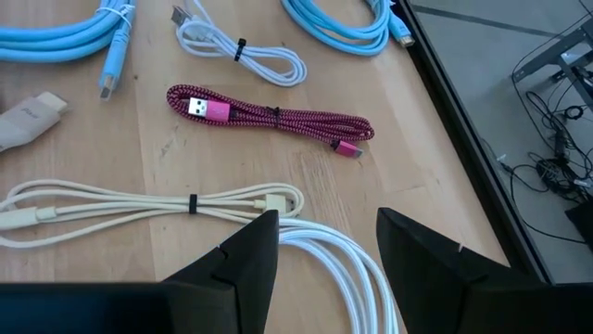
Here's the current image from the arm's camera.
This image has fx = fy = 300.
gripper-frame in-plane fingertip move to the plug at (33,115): Left by 16.7 cm; up by 2.4 cm
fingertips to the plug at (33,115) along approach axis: 7.9 cm
